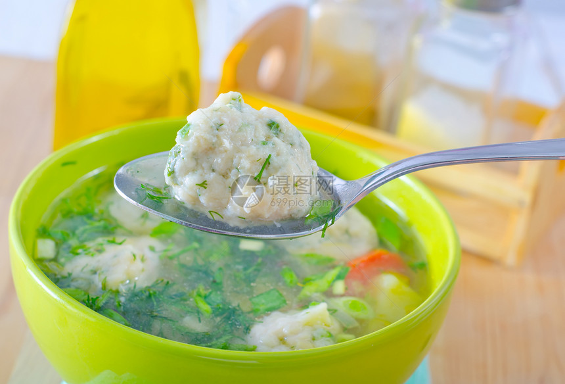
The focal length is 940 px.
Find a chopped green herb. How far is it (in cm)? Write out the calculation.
Location: (319, 283)
Edge pixels: (298, 297), (342, 267)
Span in pixels = √((342 − 298)² + (297 − 267)²) = 53 px
True span ≈ 1.7 cm
Distance from the camera = focal length × true span ÷ span in pixels = 940 × 1.7 ÷ 53 = 30.2 cm
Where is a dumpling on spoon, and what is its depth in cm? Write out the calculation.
Location: (242, 163)
Edge pixels: (174, 146), (316, 185)
Span in pixels = √((316 − 174)² + (185 − 146)²) = 147 px
True span ≈ 4.4 cm
Distance from the camera = focal length × true span ÷ span in pixels = 940 × 4.4 ÷ 147 = 28.1 cm
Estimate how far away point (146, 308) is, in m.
0.284
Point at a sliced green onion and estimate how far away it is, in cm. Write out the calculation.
Location: (268, 301)
Edge pixels: (252, 306), (284, 297)
Span in pixels = √((284 − 252)² + (306 − 297)²) = 33 px
True span ≈ 1.0 cm
Distance from the camera = focal length × true span ÷ span in pixels = 940 × 1.0 ÷ 33 = 28.5 cm
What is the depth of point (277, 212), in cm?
28.2
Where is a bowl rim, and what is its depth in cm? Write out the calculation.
Location: (211, 351)
Edge pixels: (11, 242), (445, 295)
Span in pixels = √((445 − 11)² + (295 − 242)²) = 437 px
True span ≈ 12.0 cm
Distance from the camera = focal length × true span ÷ span in pixels = 940 × 12.0 ÷ 437 = 25.8 cm
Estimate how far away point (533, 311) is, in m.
0.361
